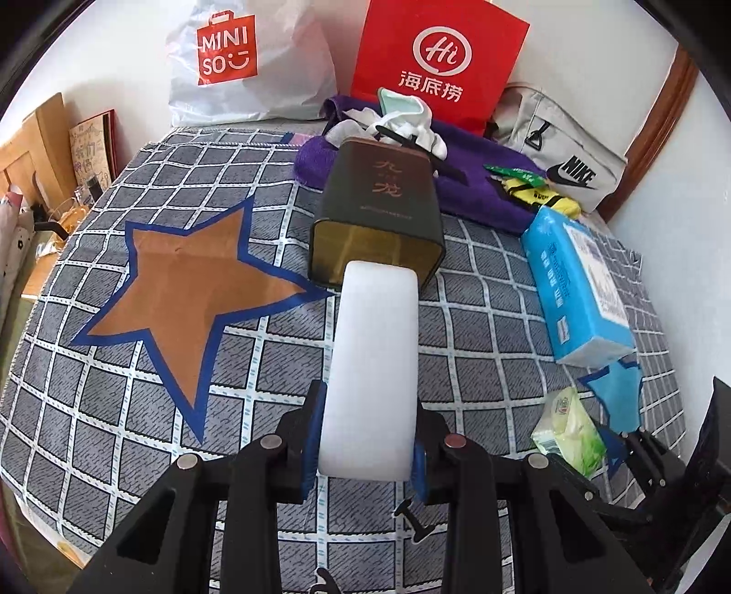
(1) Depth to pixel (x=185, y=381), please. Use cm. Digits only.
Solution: 13.9
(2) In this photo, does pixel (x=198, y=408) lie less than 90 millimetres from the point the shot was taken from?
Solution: Nope.
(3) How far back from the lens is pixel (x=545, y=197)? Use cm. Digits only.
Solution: 28.8
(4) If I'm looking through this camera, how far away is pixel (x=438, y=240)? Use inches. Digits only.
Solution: 6.0
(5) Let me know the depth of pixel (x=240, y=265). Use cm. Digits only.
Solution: 18.7
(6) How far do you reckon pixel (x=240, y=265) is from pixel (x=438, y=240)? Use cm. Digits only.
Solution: 13.6
